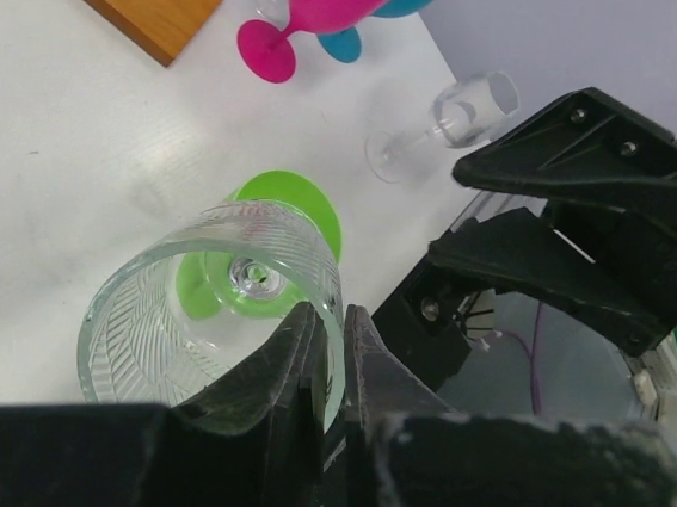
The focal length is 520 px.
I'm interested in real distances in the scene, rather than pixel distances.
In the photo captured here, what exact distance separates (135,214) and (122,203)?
13 millimetres

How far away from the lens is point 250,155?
531 millimetres

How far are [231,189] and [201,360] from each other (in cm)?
33.9

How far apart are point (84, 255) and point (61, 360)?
0.267 ft

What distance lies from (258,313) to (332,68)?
1.650ft

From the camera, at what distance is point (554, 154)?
232mm

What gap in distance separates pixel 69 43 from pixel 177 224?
17.5cm

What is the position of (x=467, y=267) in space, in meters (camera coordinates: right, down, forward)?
(0.064, 0.007, 0.258)

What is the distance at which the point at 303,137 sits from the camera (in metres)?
0.583

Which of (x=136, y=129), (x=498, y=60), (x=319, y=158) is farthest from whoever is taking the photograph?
(x=498, y=60)

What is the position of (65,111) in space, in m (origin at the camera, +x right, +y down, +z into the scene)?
(-0.222, -0.115, 0.424)

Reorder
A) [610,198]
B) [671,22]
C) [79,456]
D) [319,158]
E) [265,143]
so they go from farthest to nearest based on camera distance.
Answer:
[671,22], [319,158], [265,143], [610,198], [79,456]

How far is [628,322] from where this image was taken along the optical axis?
253mm

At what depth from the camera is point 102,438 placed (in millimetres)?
33

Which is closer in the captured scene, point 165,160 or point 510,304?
point 165,160

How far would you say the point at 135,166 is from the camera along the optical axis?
0.451m

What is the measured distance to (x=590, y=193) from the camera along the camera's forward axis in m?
0.220

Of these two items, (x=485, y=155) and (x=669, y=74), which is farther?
(x=669, y=74)

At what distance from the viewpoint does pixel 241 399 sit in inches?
3.14

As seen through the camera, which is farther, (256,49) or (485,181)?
(256,49)

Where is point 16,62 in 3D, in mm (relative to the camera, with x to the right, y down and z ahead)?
(-253, -150, 409)

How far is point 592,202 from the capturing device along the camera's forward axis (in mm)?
222

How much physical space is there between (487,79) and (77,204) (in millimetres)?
398
